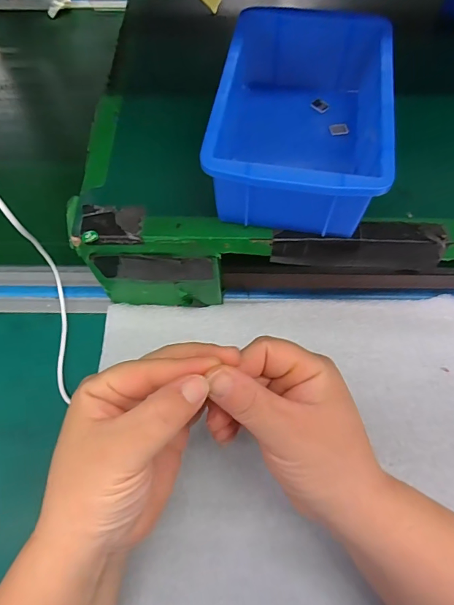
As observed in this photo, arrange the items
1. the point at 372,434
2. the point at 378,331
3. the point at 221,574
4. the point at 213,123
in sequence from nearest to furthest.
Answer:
1. the point at 213,123
2. the point at 221,574
3. the point at 372,434
4. the point at 378,331

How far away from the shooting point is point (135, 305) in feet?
1.107

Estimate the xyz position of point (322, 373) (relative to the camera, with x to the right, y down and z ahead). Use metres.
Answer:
(0.051, 0.038, 0.220)

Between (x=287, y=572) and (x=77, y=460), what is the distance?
0.158 m

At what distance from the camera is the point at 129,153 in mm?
286

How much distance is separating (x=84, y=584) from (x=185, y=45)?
38.2cm

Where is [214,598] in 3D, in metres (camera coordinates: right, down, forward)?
(-0.007, 0.183, 0.253)

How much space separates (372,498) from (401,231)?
0.151 m

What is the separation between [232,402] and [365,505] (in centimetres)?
8.3

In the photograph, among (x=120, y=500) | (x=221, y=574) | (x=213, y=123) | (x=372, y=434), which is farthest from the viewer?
(x=372, y=434)

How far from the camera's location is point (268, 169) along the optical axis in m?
0.203

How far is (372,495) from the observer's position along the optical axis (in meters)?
0.204

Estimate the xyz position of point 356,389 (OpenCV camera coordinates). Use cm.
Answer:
(9.8, 6.6, 30.8)

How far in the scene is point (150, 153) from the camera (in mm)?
288

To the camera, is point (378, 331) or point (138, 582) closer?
point (138, 582)

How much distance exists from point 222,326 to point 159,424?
15.6cm

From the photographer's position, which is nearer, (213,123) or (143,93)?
(213,123)

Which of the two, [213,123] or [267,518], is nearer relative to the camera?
[213,123]

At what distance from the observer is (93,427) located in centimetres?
19.6

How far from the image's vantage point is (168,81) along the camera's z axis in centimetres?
32.5

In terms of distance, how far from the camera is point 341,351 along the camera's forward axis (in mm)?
320

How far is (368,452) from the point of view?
216 millimetres

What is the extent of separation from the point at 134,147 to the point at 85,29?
0.371 m
